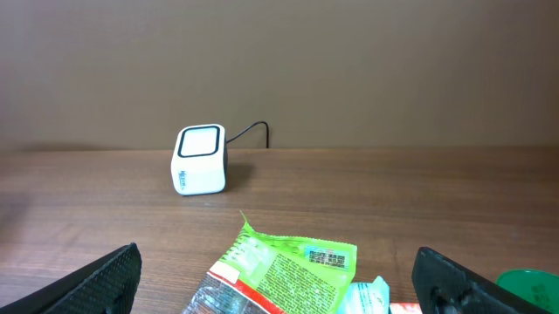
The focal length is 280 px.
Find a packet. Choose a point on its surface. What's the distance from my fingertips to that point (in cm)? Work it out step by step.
Where the fingertips would meet: pixel (276, 260), depth ≈ 9.5 cm
Packet: pixel (278, 274), depth ≈ 24.7 cm
Ahead = object depth - fingertip depth = 24.7 - 9.5 = 15.2 cm
Right of the fingertips ≈ 0.1 cm
Down from the fingertips ≈ 6.9 cm
Straight-line distance = √(ahead² + right² + down²) = √(15.2² + 0.1² + 6.9²) = 16.7 cm
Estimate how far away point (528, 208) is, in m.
0.391
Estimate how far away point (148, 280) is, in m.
0.331
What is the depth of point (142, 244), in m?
0.389
